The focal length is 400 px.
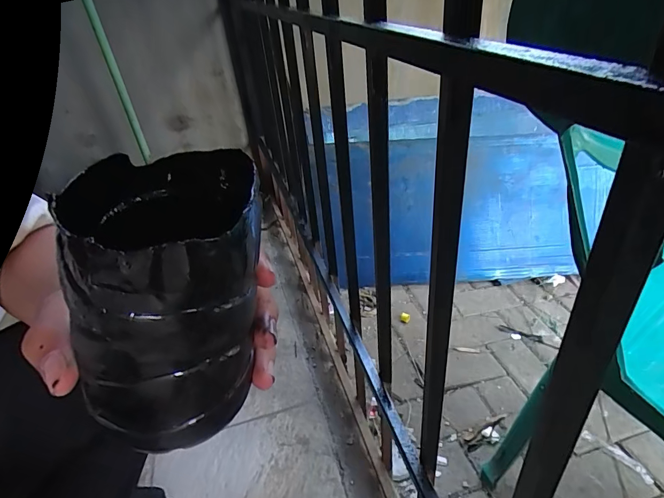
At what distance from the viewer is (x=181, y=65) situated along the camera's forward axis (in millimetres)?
1107

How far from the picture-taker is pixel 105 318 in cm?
14.5

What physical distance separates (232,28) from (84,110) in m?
0.474

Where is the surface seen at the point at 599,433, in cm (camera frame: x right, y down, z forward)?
(58.9, 40.7, 88.5)

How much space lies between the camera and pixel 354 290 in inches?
23.52

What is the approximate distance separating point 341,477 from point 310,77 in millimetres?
599

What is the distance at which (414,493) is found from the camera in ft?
2.475

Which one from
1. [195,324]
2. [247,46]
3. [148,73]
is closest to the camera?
[195,324]

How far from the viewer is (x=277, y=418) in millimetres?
731

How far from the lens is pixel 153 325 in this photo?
15.1 cm

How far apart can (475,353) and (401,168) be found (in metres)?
0.561

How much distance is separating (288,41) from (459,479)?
2.750 feet

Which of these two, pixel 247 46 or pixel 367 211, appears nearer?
pixel 247 46

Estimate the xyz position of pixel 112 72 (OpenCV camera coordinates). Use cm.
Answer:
(-55.6, -44.7, 101.6)

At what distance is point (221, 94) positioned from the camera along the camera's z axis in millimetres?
1163

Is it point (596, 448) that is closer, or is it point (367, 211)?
point (596, 448)

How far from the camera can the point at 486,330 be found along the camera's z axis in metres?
1.118

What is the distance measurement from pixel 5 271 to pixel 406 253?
1024 millimetres

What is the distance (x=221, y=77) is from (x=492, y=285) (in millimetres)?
1025

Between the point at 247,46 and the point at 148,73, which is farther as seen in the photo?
the point at 148,73

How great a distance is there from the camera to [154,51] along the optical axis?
108.5 cm

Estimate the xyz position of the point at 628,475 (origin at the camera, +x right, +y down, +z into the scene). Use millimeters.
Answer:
(581, 444, 786)

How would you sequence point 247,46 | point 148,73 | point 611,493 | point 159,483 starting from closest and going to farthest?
point 159,483, point 611,493, point 247,46, point 148,73
